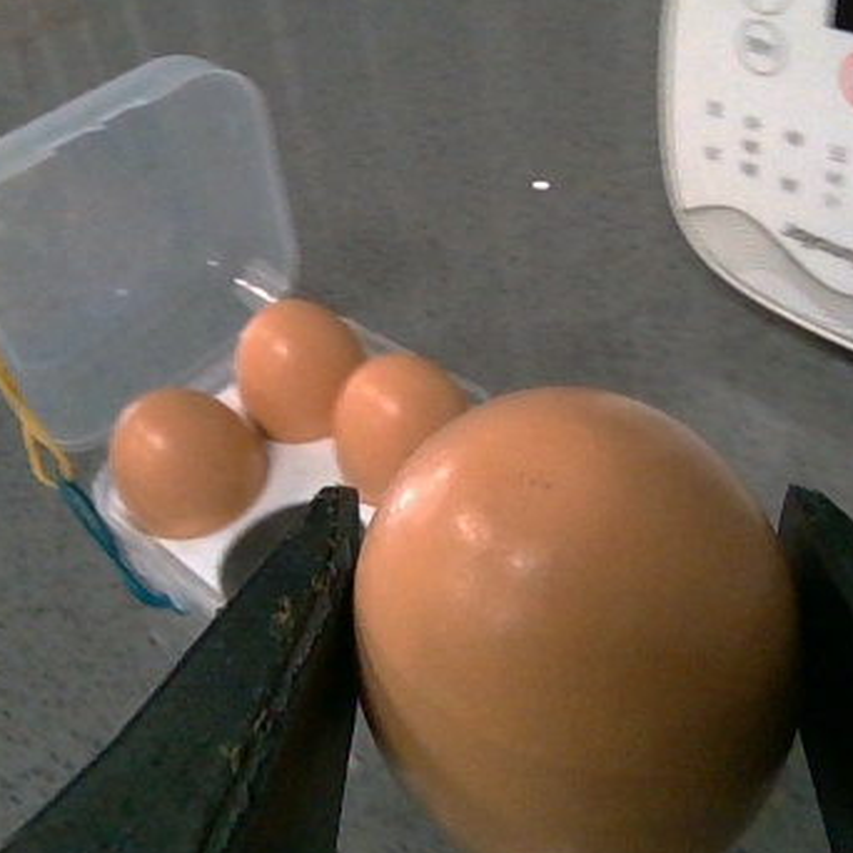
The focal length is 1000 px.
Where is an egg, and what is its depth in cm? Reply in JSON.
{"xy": [579, 612], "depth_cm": 7.8}
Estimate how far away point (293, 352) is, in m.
0.303
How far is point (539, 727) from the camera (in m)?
0.076
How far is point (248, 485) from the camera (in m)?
0.289
